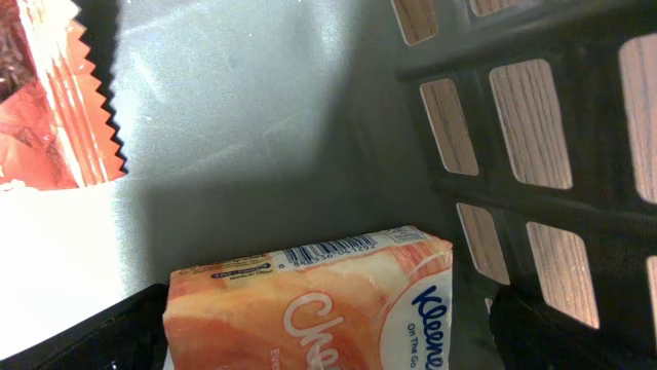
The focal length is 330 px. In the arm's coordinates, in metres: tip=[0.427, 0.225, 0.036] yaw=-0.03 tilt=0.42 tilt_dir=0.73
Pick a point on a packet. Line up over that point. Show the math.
Packet: at (332, 304)
Going straight down, the gripper lands at: (328, 303)
Gap right in the picture ≈ -0.003 m
Gap up in the picture ≈ 0.008 m
Picture right, in the arm's axes = (cos(yaw), sin(yaw)) = (cos(-0.03), sin(-0.03)) = (1.000, -0.030)
Picture up, in the arm's axes = (-sin(yaw), cos(yaw)) = (0.030, 1.000)
Move = gap right × picture right + gap up × picture up = -0.003 × (1.000, -0.030) + 0.008 × (0.030, 1.000) = (-0.003, 0.008) m
Target = tip + move = (0.427, 0.225) + (-0.003, 0.008) = (0.424, 0.233) m
Length of the move = √((-0.003)² + 0.008²) = 0.009 m
Lined up already (within 0.02 m)? 0.009 < 0.02, so yes
